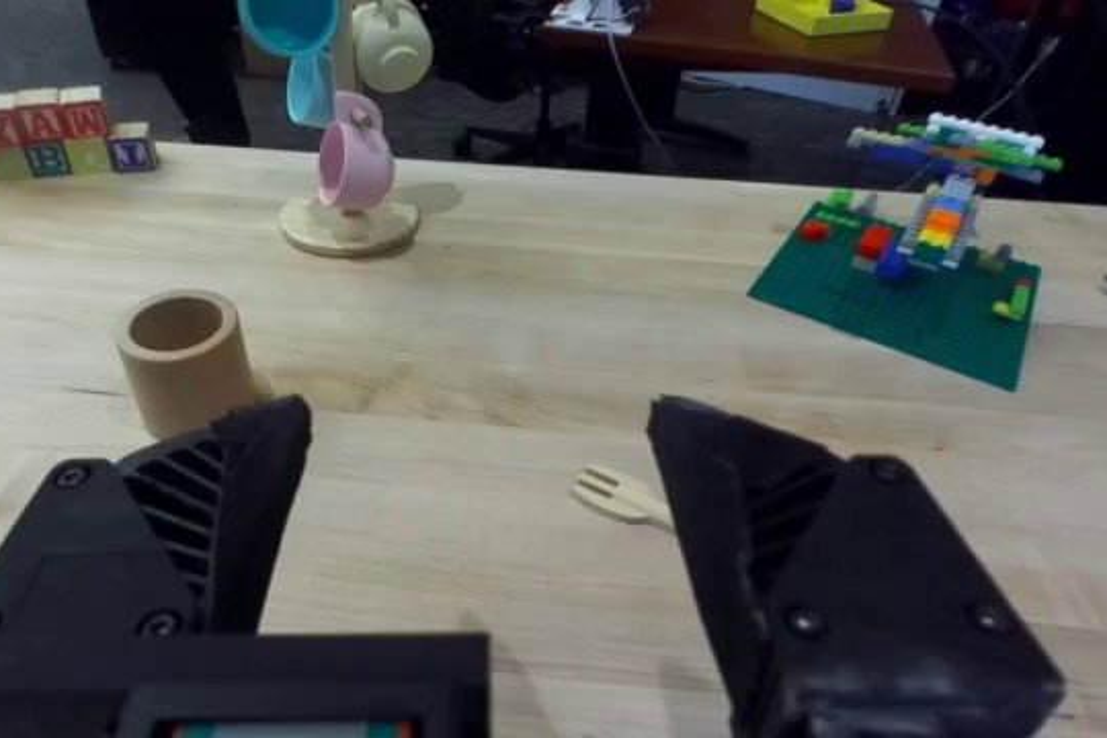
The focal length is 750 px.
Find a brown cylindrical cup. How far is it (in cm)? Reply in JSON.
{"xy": [177, 331], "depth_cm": 38.9}
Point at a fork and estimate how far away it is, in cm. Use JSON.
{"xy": [611, 493], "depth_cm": 36.3}
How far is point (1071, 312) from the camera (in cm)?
50.0
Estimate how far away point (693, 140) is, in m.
2.67
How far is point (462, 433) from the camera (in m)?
0.40
